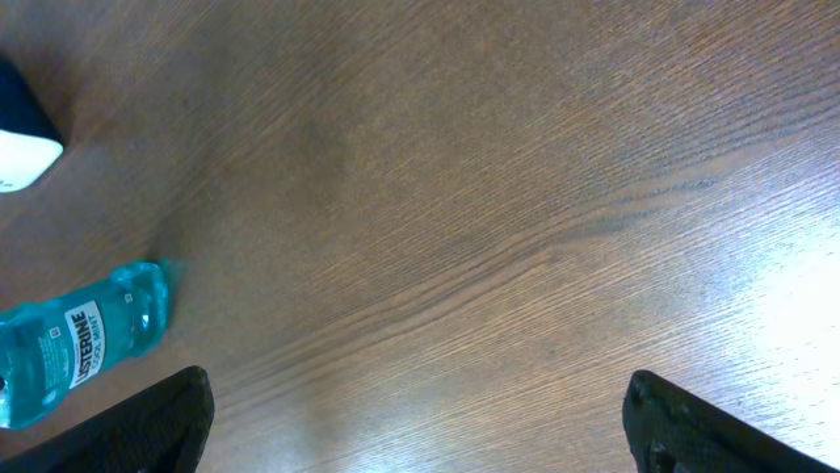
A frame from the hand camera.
Compute the distance between the fingertips and the mouthwash bottle at (68, 337). I need it in cm.
Answer: 29.0
What's the sideways correction so the jaws line up with the white barcode scanner at (30, 138) in cm?
Answer: left: 31.4
How far into the scene is the white barcode scanner at (30, 138), counting from the camera in cm?
Answer: 34.2
